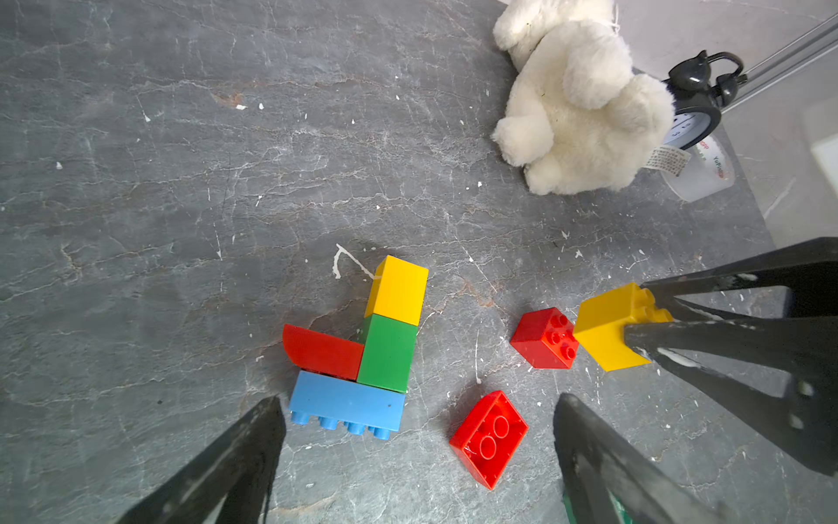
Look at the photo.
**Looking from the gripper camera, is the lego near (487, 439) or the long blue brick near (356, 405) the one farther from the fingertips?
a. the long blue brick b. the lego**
b

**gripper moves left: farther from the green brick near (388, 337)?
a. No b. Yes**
a

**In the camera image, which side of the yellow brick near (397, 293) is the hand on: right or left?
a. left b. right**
b

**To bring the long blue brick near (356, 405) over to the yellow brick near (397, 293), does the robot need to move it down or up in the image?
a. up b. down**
a

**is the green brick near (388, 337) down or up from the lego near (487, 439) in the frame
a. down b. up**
b

